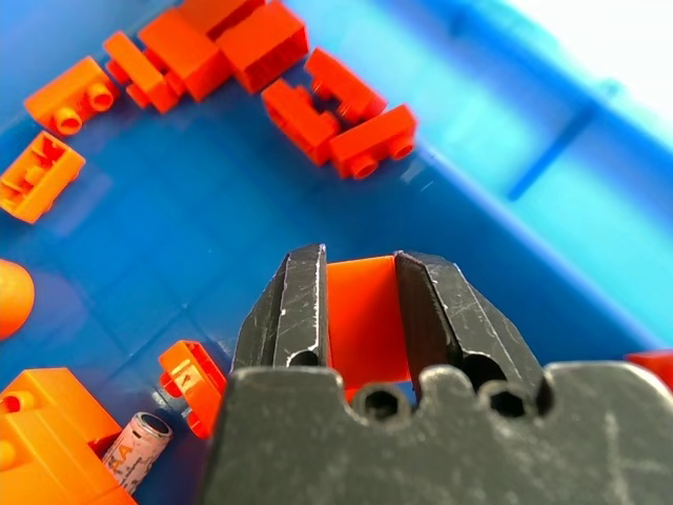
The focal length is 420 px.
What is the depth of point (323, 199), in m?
0.16
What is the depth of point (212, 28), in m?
0.17
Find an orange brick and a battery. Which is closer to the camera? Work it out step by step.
Orange brick: at (82, 92), depth ~ 17.9 cm
Battery: at (145, 436), depth ~ 13.6 cm
Depths: 13.6 < 17.9
Closer to the camera: battery
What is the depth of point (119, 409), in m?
0.15
